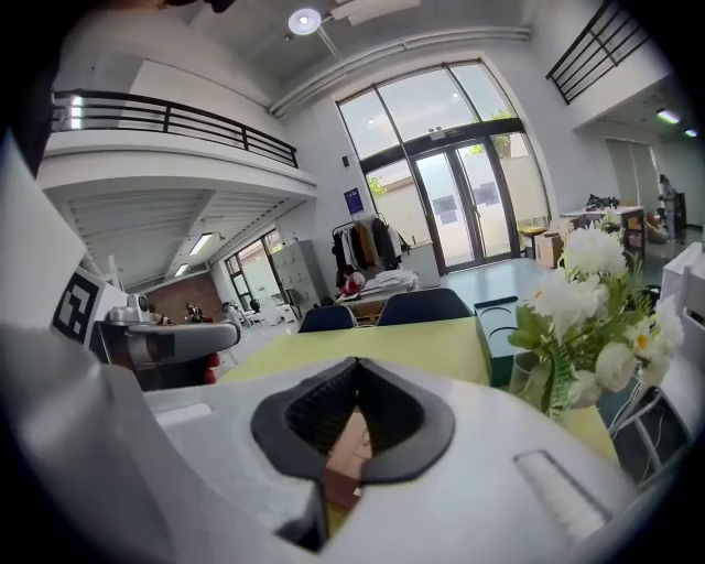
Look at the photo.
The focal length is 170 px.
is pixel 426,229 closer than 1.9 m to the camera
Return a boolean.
false
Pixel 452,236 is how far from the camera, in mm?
2949 mm
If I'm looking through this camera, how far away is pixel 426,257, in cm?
272 cm
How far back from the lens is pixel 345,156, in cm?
282 cm
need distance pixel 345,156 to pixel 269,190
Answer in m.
1.60 m
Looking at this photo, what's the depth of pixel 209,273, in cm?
500 cm
